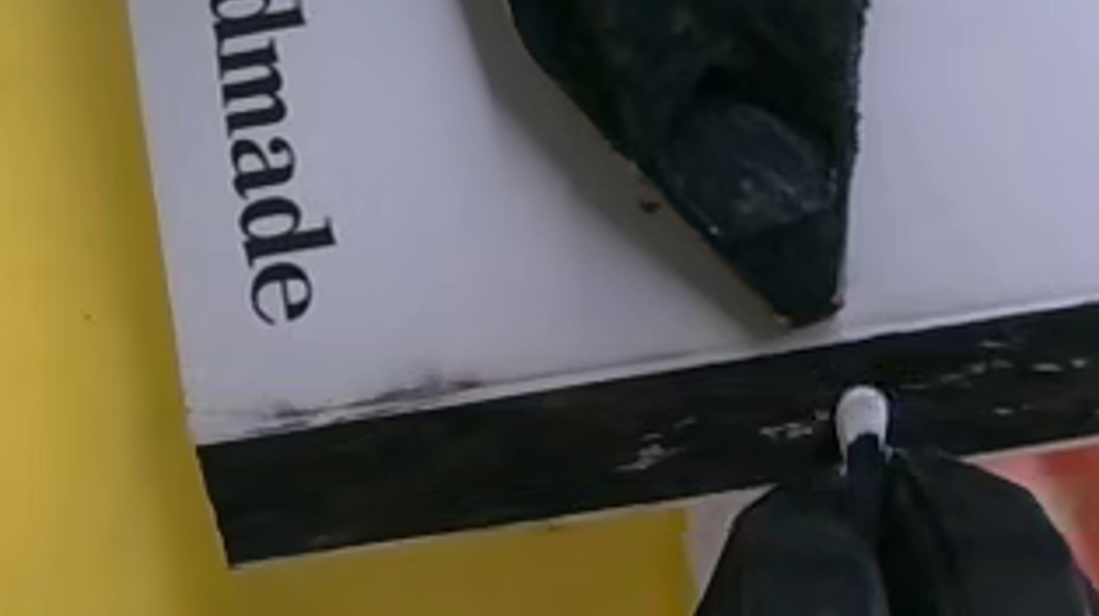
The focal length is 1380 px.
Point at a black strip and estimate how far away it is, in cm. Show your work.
Location: (1079, 372)
Edge pixels: (687, 368), (706, 493)
Size in the image = sqrt((706 - 687)**2 + (493 - 368)**2) = 126 px
Physical size ~ 1.0 cm
Distance = focal length * physical size / size in the image = 1380 * 1.0 / 126 = 11.0 cm
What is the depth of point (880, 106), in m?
0.11
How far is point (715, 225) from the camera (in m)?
0.10
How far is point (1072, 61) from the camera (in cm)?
10.7
